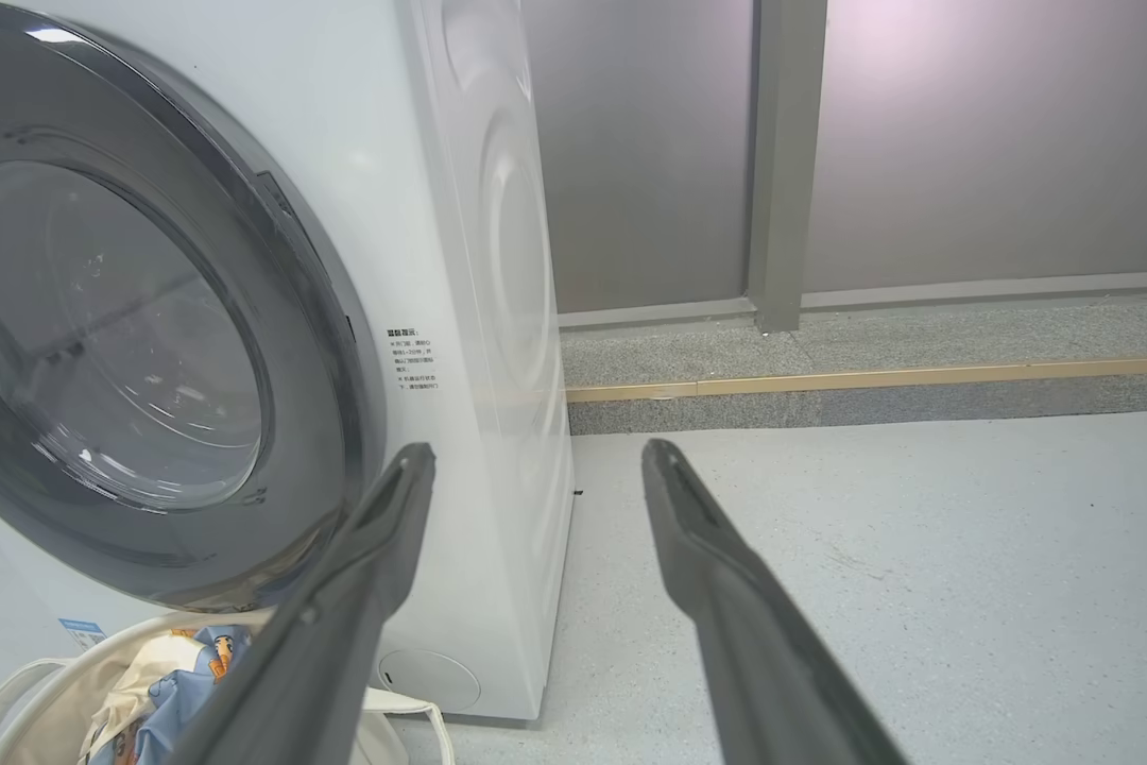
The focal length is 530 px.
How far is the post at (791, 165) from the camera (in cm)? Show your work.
Actual size ~ 13.1 cm
Opposite edges: (752, 163), (813, 167)
Apparent size = sqrt((813 - 752)**2 + (167 - 163)**2) = 61 px
Depth = focal length * actual size / apparent size = 530 * 13.1 / 61 = 113.8 cm
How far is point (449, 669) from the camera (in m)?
0.56
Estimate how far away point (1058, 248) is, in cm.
117.4
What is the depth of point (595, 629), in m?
0.72
